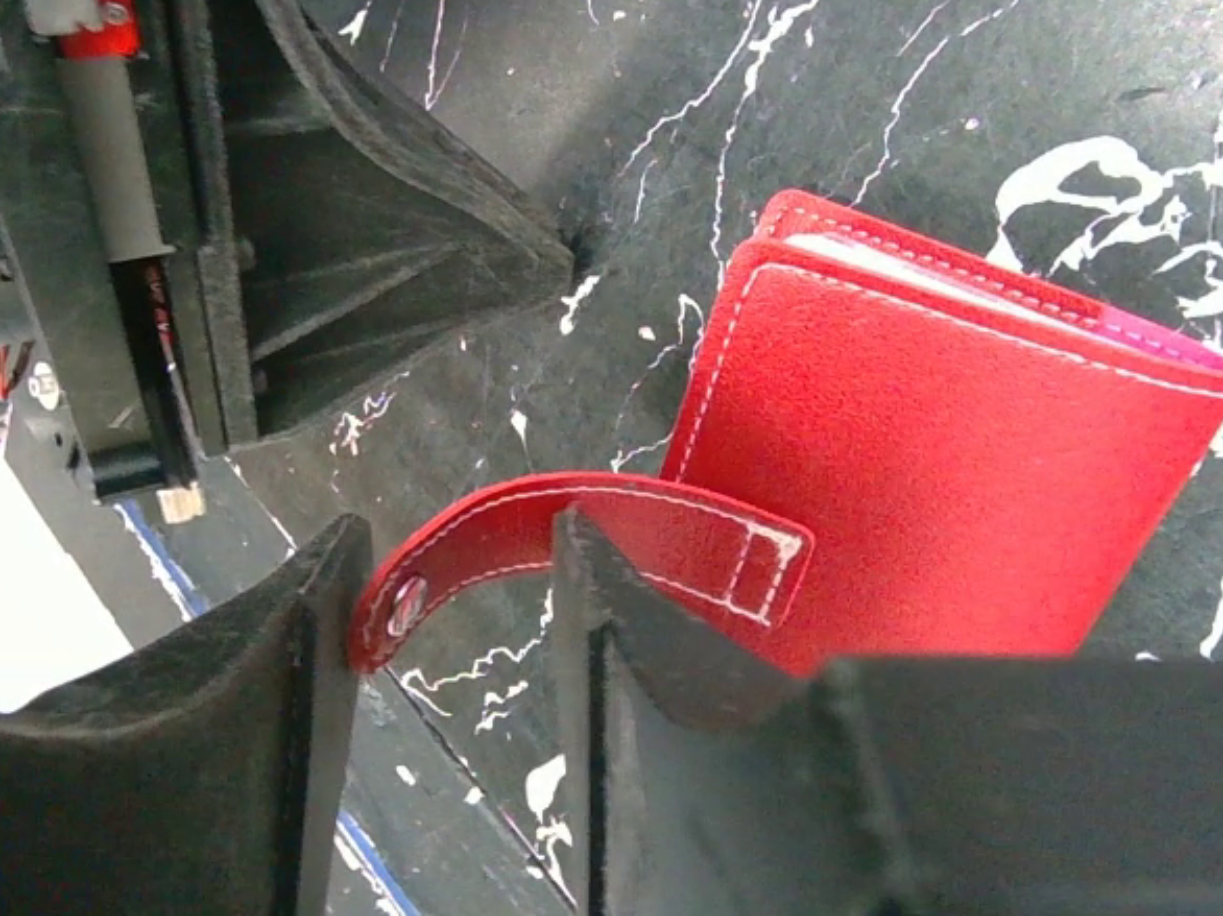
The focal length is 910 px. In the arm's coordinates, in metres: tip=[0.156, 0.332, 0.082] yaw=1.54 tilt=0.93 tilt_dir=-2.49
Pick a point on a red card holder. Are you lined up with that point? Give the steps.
Red card holder: pixel (948, 424)
Where the gripper would land if it went straight down: (456, 531)
Offset right in the picture ~ 0.065 m
Offset up in the picture ~ 0.021 m
Picture right, in the arm's axes = (cos(yaw), sin(yaw)) = (cos(1.54), sin(1.54)) = (0.031, 1.000)
Picture up, in the arm's axes = (-sin(yaw), cos(yaw)) = (-1.000, 0.031)
Move = offset right * picture right + offset up * picture up = 0.065 * (0.031, 1.000) + 0.021 * (-1.000, 0.031) = (-0.019, 0.066) m
Target = tip + move = (0.156, 0.332) + (-0.019, 0.066) = (0.137, 0.398) m
Length of the move = sqrt((-0.019)**2 + 0.066**2) = 0.069 m
Lined up (within 0.02 m)? 0.069 >= 0.02, so no
